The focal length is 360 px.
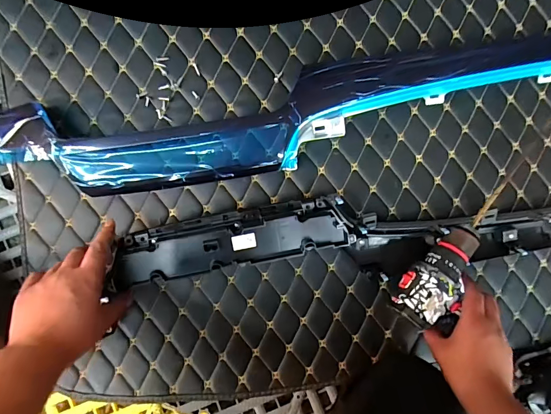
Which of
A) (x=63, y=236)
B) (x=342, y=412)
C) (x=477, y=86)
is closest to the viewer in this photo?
(x=342, y=412)

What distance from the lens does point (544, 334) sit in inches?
22.57

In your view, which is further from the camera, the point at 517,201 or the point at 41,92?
the point at 517,201

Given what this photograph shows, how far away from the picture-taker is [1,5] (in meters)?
0.504

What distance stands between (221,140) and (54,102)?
247 millimetres

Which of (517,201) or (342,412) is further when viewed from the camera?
(517,201)

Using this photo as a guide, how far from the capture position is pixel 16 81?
20.09 inches

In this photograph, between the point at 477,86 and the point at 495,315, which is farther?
the point at 477,86

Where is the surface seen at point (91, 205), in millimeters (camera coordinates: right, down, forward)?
(-268, -2, 518)

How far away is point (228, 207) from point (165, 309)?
0.574 feet

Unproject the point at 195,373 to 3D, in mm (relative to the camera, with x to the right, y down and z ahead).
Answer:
(-118, 243, 531)

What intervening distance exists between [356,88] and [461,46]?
0.191m

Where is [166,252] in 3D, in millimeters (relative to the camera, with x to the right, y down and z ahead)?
(-142, 58, 465)

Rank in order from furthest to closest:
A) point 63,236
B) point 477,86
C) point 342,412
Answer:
point 477,86, point 63,236, point 342,412

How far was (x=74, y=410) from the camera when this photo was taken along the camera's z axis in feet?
1.758

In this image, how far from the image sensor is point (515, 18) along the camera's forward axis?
0.570 meters

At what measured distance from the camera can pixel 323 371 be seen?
0.547m

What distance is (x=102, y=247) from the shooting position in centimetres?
42.3

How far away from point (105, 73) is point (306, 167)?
0.326 metres

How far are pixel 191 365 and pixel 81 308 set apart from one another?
0.713 ft

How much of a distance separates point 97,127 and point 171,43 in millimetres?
164

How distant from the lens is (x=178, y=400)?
541 millimetres

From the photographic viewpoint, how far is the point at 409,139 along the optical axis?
557 millimetres
